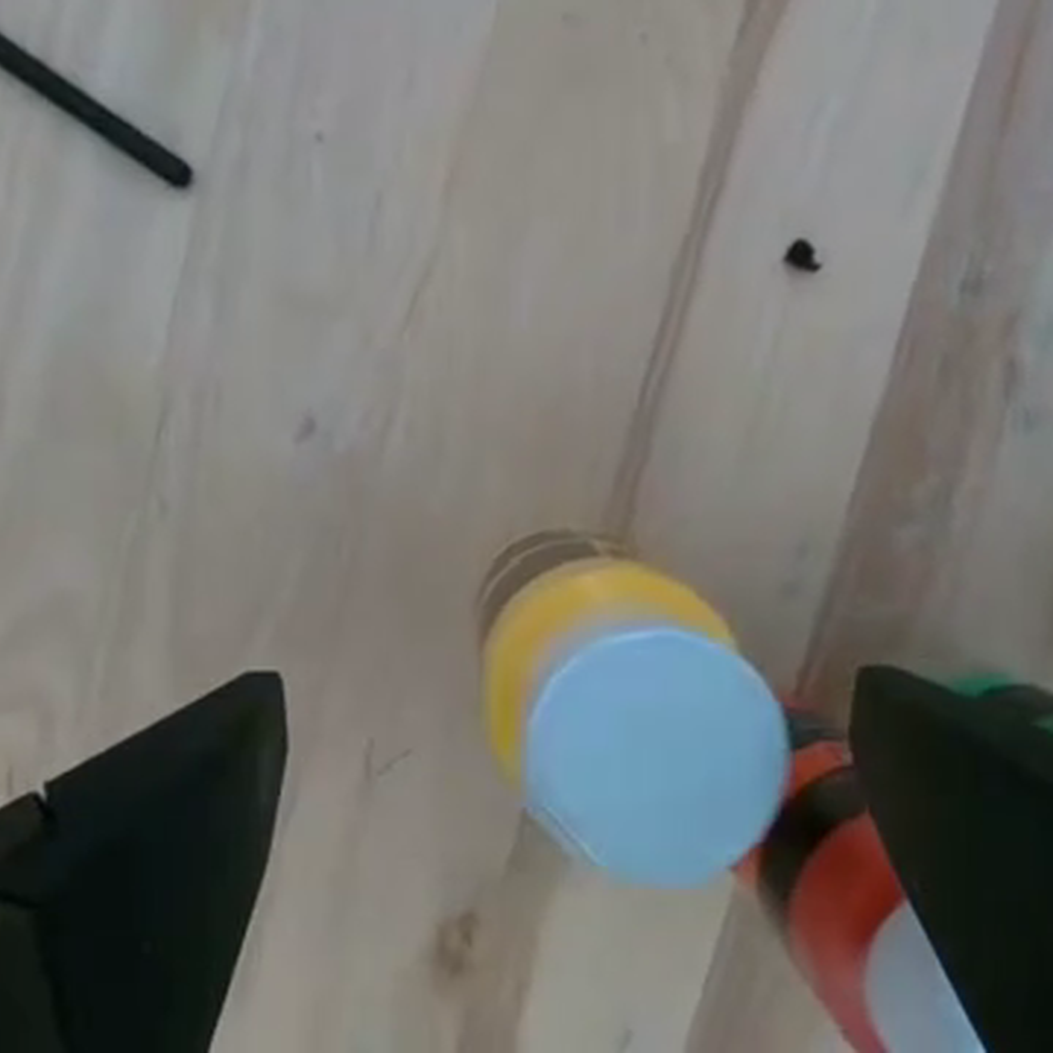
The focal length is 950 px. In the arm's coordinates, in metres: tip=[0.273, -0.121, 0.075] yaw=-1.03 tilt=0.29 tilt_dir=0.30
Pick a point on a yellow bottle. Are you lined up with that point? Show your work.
Yellow bottle: pixel (630, 718)
Spot straight below the gripper: (563, 701)
Offset right in the image ≈ 0.004 m
Offset up in the image ≈ 0.002 m
Image right, in the arm's axes = (cos(yaw), sin(yaw)) = (cos(-1.03), sin(-1.03)) = (0.515, -0.857)
Image up, in the arm's axes = (-sin(yaw), cos(yaw)) = (0.857, 0.515)
Move = offset right * image right + offset up * image up = 0.004 * (0.515, -0.857) + 0.002 * (0.857, 0.515) = (0.004, -0.002) m
Target = tip + move = (0.273, -0.121) + (0.004, -0.002) = (0.277, -0.123) m
Distance to move = sqrt(0.004^2 + (-0.002)^2) = 0.004 m
Lined up (within 0.02 m)? 0.004 < 0.02, so yes
